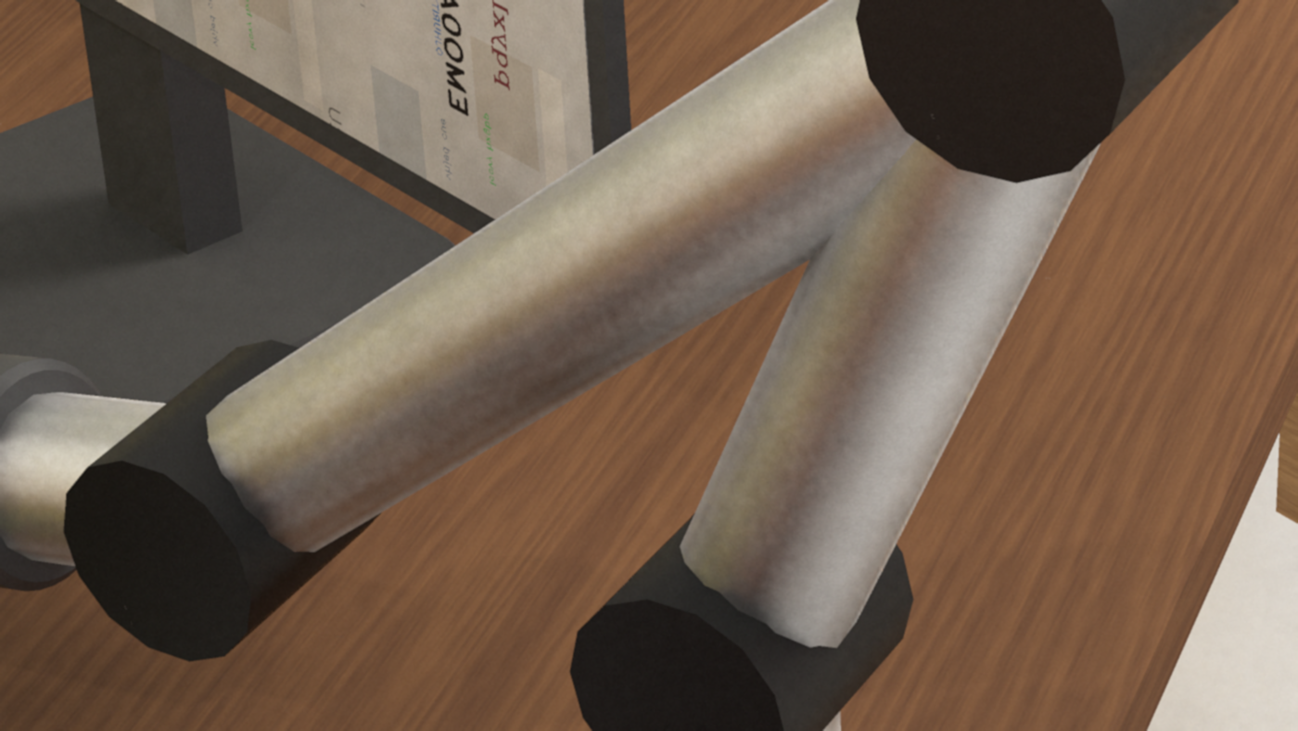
Operator: Give me the direct distance from the spot at pixel [720, 57] to the spot at pixel [1246, 546]. Answer in meters.
Robot: around 1.23 meters
Operator: Given the spot at pixel [302, 139] and the spot at pixel [860, 168], return the one farther from the camera.
Robot: the spot at pixel [302, 139]
Operator: If you measured straight from the spot at pixel [356, 235] to the spot at pixel [860, 168] with a ruler, what would you get? Answer in meters.
Robot: around 0.59 meters
Operator: Quick one: depth of the spot at pixel [356, 235]? Answer in meters.
Robot: around 1.40 meters
Operator: Determine whether the spot at pixel [1008, 361] is positioned farther from the camera than the spot at pixel [720, 57]. Return a boolean.
Robot: false
Operator: Tell me the distance between the camera and the spot at pixel [1246, 546]. Answer in meters.
Robot: around 2.67 meters
Operator: How far into the scene is the spot at pixel [961, 33], counting from the camera? Answer in meters.
Robot: around 0.79 meters
Operator: how far is it the spot at pixel [302, 139] to the spot at pixel [1008, 361]
Answer in meters.
Robot: around 0.33 meters
